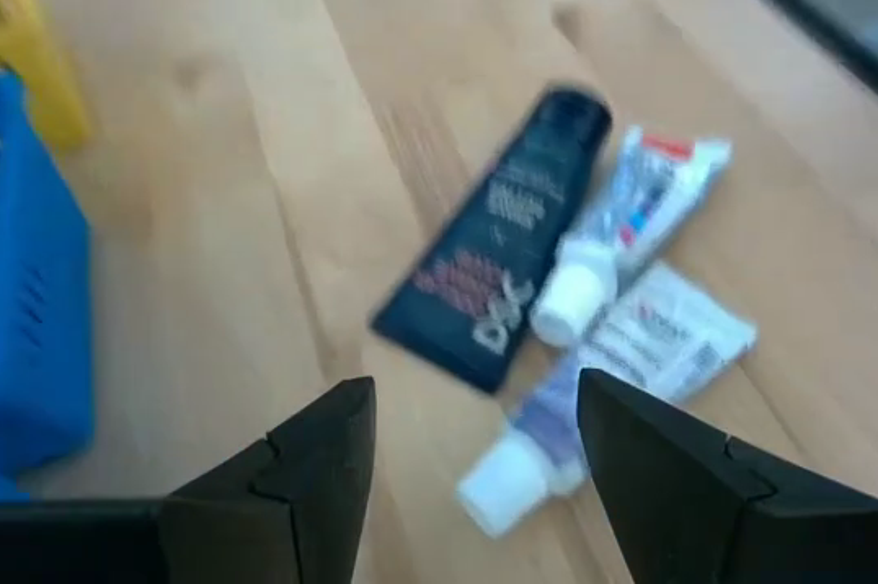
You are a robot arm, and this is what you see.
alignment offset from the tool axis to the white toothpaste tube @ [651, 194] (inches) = right: 2.4, then up: 1.1
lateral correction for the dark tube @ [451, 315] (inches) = left: 0.1
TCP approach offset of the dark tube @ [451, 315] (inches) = 2.2
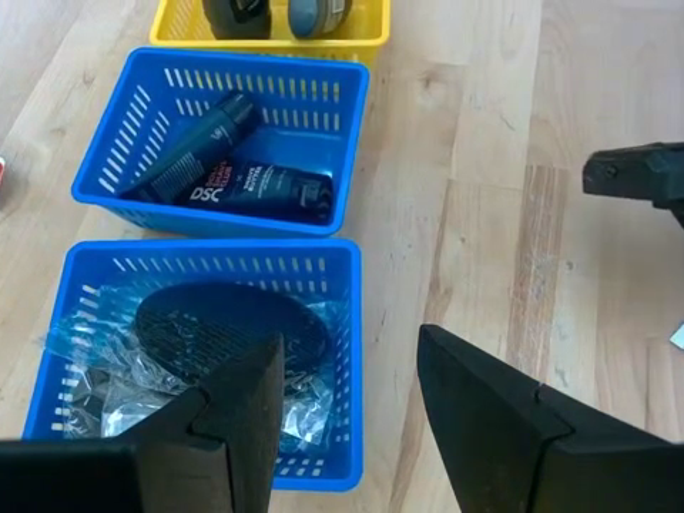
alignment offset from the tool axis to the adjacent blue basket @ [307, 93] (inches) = left: 0.4, then up: 2.2
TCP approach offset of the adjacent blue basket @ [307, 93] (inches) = 8.4
